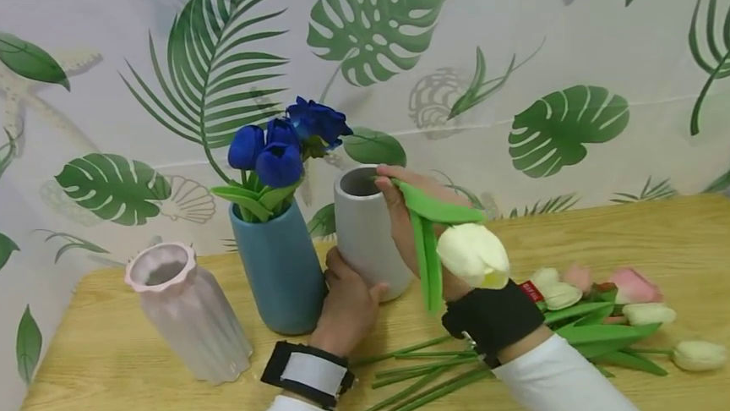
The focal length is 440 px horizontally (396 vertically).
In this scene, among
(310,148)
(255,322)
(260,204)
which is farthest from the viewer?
(255,322)

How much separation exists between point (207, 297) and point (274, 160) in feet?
0.680

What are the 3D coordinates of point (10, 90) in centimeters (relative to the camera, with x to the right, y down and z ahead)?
(-39.0, -14.2, 44.1)

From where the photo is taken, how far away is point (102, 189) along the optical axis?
556 millimetres

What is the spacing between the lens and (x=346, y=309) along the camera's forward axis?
0.468 meters

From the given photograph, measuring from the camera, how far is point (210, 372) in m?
0.482

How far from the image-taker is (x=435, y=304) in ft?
0.976

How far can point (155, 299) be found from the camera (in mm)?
392

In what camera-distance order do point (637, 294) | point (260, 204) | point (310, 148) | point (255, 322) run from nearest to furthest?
point (260, 204), point (310, 148), point (637, 294), point (255, 322)

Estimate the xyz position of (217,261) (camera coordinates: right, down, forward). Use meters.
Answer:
(-0.239, 0.100, 0.684)

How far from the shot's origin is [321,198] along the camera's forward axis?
24.33 inches

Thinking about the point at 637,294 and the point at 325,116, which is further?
the point at 637,294

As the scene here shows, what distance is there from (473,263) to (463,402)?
32.5cm

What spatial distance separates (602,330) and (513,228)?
0.807ft

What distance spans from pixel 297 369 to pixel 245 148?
24.7cm

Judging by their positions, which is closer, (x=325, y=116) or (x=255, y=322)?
(x=325, y=116)

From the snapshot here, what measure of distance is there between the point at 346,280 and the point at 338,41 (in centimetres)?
29.0

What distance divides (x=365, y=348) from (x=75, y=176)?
45.0 centimetres

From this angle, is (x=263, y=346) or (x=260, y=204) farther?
(x=263, y=346)

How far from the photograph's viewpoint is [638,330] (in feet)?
1.551

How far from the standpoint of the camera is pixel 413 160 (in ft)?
1.940

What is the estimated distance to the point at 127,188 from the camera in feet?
1.832

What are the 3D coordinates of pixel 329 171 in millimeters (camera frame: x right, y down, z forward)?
(-48, -51, 595)
